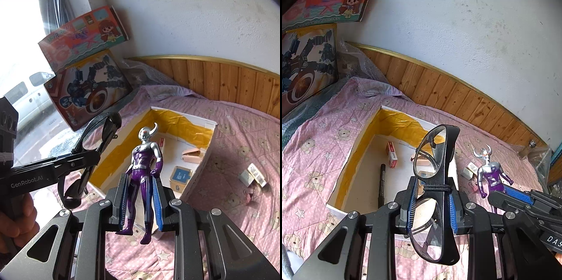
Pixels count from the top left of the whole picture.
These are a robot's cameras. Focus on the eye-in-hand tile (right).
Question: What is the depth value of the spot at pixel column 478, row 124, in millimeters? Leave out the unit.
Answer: 794

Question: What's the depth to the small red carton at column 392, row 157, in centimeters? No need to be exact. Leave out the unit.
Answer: 36

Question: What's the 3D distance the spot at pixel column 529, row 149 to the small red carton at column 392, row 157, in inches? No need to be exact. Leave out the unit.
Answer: 39

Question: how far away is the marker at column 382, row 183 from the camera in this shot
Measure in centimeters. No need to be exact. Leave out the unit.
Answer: 31

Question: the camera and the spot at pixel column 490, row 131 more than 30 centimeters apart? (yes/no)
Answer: Yes

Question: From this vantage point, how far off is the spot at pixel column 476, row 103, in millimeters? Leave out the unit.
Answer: 706

